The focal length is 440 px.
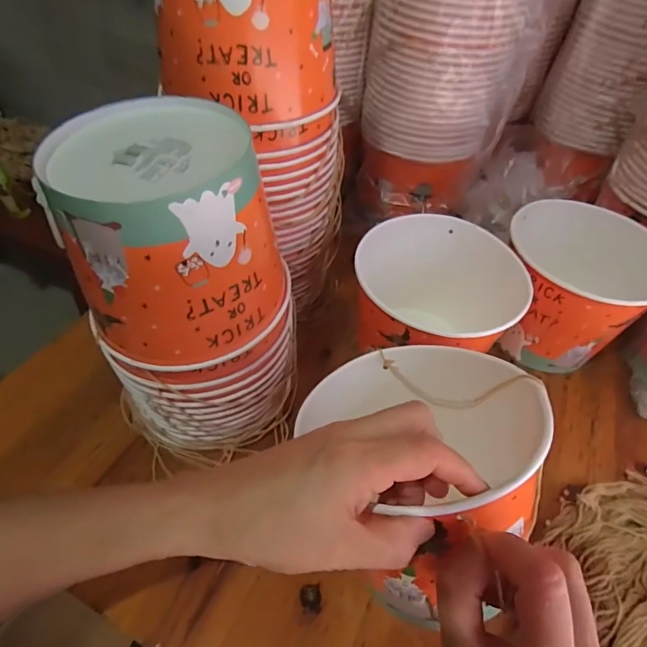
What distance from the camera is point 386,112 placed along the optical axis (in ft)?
1.74

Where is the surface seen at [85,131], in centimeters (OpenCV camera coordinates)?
(-15.5, -12.5, 28.3)

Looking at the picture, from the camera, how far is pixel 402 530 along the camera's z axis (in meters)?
0.21

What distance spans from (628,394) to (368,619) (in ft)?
1.23

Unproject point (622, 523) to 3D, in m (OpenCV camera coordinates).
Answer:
(0.253, 0.170, 0.371)

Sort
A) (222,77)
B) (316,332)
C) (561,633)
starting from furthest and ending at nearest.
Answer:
(316,332) > (222,77) > (561,633)

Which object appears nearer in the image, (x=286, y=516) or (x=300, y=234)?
(x=286, y=516)

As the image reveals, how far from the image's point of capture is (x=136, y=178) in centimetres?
26.7

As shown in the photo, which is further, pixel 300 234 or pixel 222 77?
pixel 300 234

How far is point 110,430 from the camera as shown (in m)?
0.43

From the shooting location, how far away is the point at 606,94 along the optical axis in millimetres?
550

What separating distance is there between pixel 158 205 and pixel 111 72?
1.22 metres

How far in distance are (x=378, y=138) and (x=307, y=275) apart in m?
0.21

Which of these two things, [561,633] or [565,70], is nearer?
[561,633]

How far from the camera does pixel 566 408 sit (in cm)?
47.4

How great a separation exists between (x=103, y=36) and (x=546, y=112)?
1113 millimetres

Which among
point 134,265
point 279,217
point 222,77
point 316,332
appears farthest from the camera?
point 316,332

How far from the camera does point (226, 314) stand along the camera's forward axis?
0.31m

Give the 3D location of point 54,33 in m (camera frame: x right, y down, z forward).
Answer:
(-0.685, -0.741, 1.104)

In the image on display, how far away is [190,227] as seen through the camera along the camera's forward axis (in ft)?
0.83

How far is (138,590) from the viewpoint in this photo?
1.142ft

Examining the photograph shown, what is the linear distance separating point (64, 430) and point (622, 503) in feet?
1.71

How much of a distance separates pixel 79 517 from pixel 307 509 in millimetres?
123
